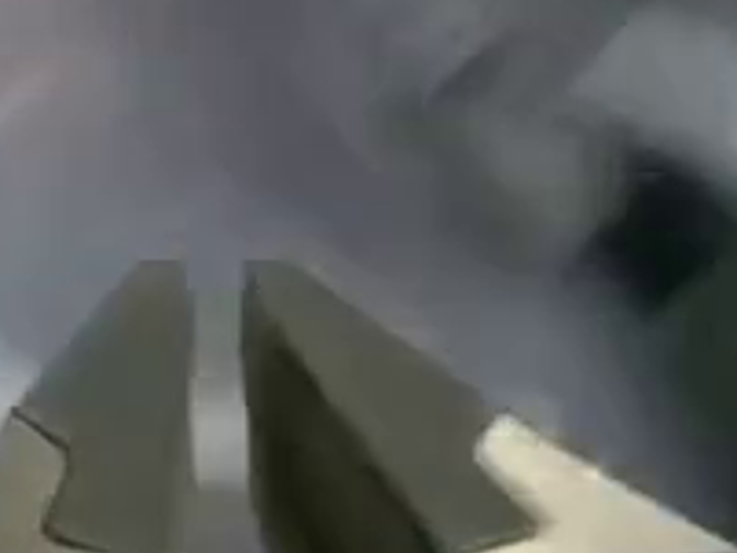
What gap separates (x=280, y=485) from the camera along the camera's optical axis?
0.306 ft

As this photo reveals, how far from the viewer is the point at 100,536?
0.199 ft

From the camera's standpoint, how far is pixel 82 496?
0.065 m

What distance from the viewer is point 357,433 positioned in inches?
2.99

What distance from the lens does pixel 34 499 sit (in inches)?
2.51

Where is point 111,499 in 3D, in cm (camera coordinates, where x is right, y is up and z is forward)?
(-1.4, -1.2, 6.5)

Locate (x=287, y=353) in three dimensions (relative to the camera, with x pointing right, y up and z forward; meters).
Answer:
(-0.006, -0.006, 0.089)

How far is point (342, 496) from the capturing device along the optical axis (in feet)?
0.262

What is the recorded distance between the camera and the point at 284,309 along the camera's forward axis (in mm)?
95

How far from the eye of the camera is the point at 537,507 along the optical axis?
0.225 ft

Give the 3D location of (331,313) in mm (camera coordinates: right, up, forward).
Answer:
(-3, -3, 95)

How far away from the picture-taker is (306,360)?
8.6 centimetres
